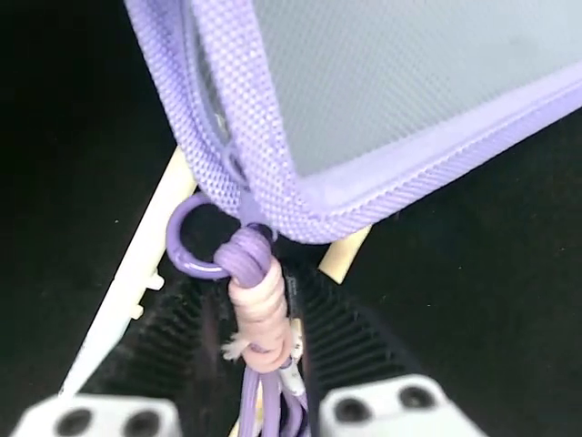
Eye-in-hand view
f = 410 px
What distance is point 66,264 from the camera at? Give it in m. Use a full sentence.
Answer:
The distance between the lens and point 66,264 is 0.157 m.
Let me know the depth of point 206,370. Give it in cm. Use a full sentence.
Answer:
Measured from the camera, point 206,370 is 9.6 cm away.
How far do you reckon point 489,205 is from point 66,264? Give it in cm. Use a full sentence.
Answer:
In the real scene, point 489,205 and point 66,264 are separated by 17.7 cm, point to point.
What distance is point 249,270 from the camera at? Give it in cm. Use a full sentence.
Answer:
Relative to the camera, point 249,270 sits at a depth of 11.4 cm.
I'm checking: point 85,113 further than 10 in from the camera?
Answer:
no
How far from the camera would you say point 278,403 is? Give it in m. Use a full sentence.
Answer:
Relative to the camera, point 278,403 sits at a depth of 0.141 m.
